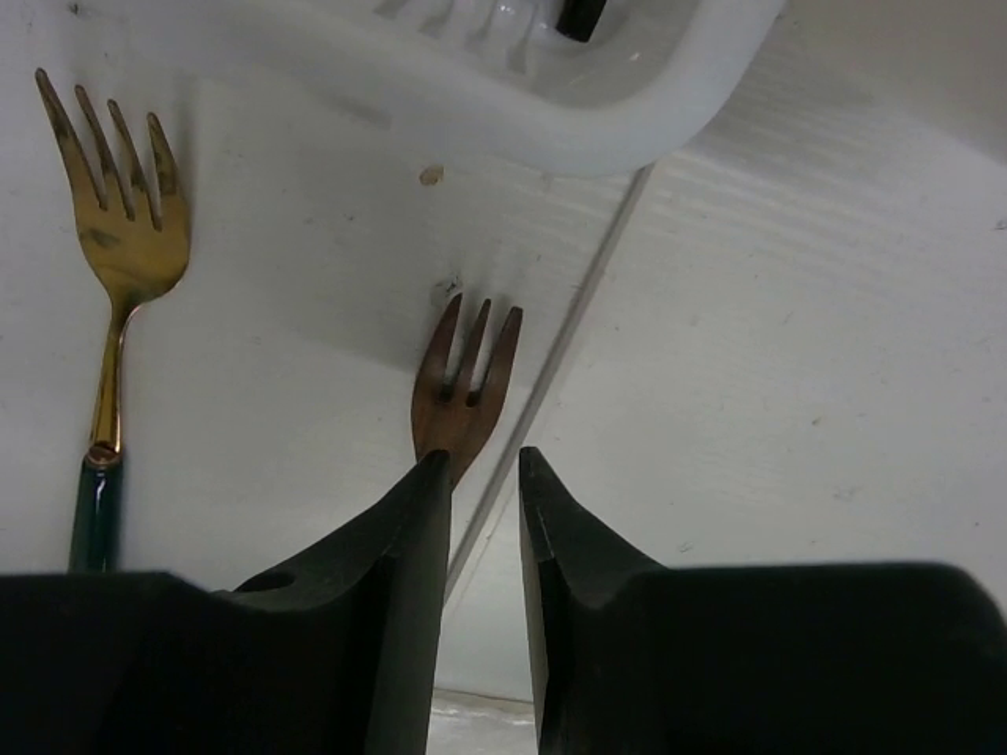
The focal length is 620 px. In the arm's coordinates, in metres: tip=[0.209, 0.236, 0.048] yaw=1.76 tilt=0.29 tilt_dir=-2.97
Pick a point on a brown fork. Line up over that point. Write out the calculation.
Brown fork: at (457, 416)
Going straight down, the gripper lands at: (486, 410)
Offset right in the picture ≈ -0.008 m
Offset up in the picture ≈ -0.001 m
Picture right, in the arm's axes = (cos(yaw), sin(yaw)) = (cos(1.76), sin(1.76)) = (-0.188, 0.982)
Picture up, in the arm's axes = (-sin(yaw), cos(yaw)) = (-0.982, -0.188)
Move = offset right × picture right + offset up × picture up = -0.008 × (-0.188, 0.982) + (-0.001) × (-0.982, -0.188) = (0.002, -0.008) m
Goal = tip + move = (0.209, 0.236) + (0.002, -0.008) = (0.211, 0.228) m
Distance to move = √(0.002² + (-0.008)²) = 0.008 m
Lined up already (within 0.02 m)? 0.008 < 0.02, so yes
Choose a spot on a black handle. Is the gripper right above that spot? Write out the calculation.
Black handle: at (99, 491)
Going straight down, the gripper lands at: (486, 410)
Offset right in the picture ≈ -0.115 m
Offset up in the picture ≈ -0.027 m
Picture right, in the arm's axes = (cos(yaw), sin(yaw)) = (cos(1.76), sin(1.76)) = (-0.188, 0.982)
Picture up, in the arm's axes = (-sin(yaw), cos(yaw)) = (-0.982, -0.188)
Move = offset right × picture right + offset up × picture up = -0.115 × (-0.188, 0.982) + (-0.027) × (-0.982, -0.188) = (0.048, -0.108) m
Goal = tip + move = (0.209, 0.236) + (0.048, -0.108) = (0.257, 0.128) m
Distance to move = √(0.048² + (-0.108)²) = 0.118 m
Lined up (within 0.02 m)? 0.118 ≥ 0.02, so no
